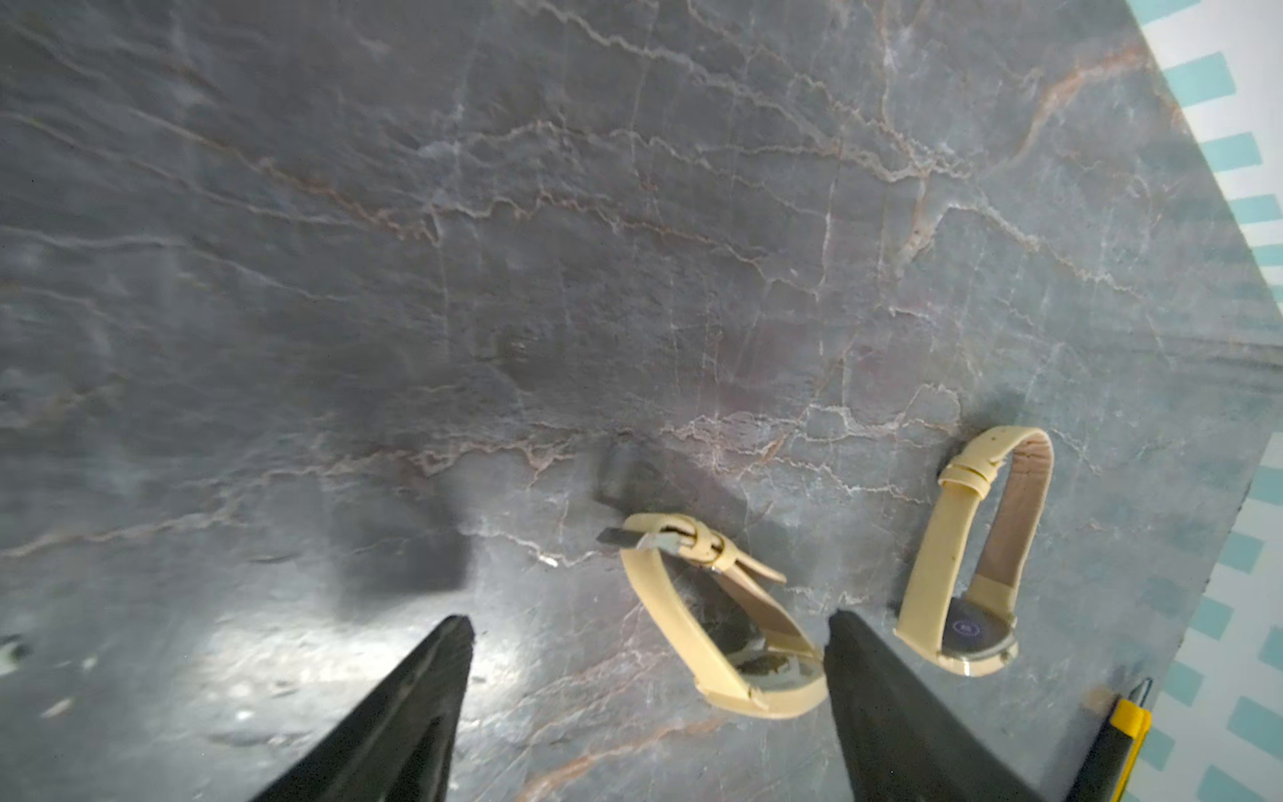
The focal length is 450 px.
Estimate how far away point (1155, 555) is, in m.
0.294
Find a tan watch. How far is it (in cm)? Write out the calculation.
Pixel: (959, 633)
Endpoints: (950, 671), (997, 427)
Size in pixels = sqrt((997 - 950)^2 + (671 - 427)^2) = 248 px
Real size ≈ 8.7 cm
Depth = focal length * real size / size in pixels = 450 * 8.7 / 248 = 15.8 cm
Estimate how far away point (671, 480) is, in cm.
12.5
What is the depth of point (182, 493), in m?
0.082
